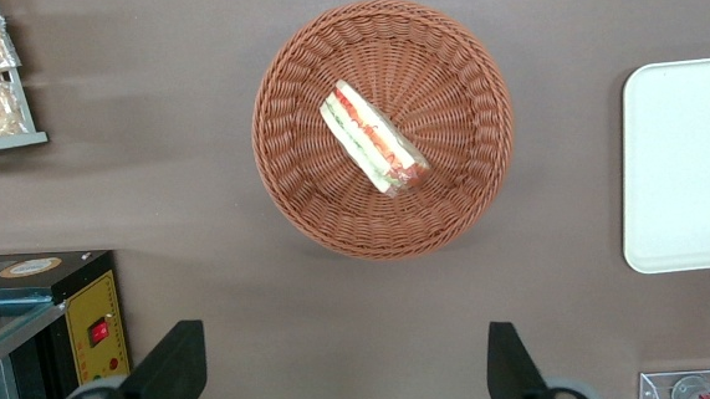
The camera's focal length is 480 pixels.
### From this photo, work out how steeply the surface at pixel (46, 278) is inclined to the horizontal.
89°

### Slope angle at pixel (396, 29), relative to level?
59°

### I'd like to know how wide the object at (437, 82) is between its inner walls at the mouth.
27 centimeters

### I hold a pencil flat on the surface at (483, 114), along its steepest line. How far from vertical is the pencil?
29°

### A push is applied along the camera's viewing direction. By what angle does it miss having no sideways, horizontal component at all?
15°

